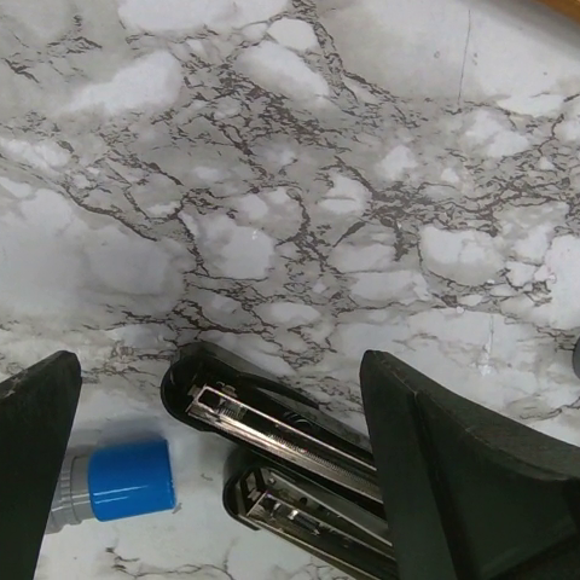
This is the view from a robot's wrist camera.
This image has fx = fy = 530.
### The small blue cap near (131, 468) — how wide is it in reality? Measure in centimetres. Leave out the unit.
3

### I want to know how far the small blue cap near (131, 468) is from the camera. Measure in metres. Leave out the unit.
0.20

